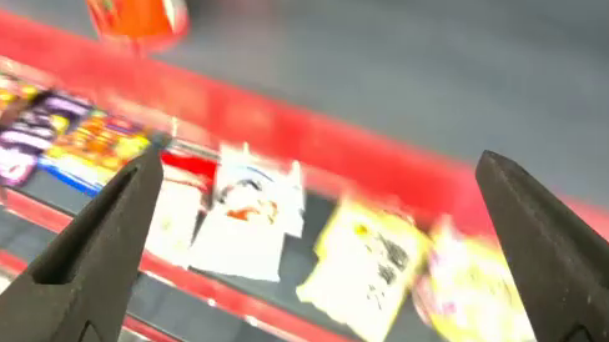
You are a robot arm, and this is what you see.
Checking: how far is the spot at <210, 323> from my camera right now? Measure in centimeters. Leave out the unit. 97.2
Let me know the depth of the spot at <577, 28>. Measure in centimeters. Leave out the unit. 33.8
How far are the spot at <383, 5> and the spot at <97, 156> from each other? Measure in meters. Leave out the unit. 0.567
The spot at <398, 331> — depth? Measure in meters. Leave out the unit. 0.598
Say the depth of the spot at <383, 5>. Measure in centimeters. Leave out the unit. 34.0
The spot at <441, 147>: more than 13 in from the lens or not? No.
